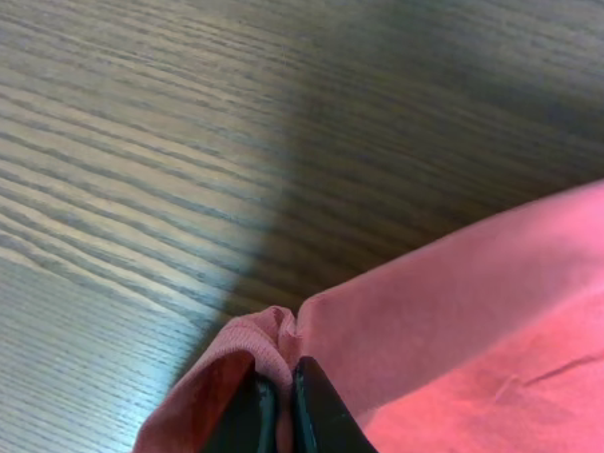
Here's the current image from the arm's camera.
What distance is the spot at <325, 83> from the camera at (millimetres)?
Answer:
201 millimetres
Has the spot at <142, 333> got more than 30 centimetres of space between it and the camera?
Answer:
no
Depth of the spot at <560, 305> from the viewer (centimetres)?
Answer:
19.1 centimetres
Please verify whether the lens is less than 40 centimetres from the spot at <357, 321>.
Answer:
yes
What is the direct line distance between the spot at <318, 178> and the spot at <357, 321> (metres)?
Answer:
0.067 metres
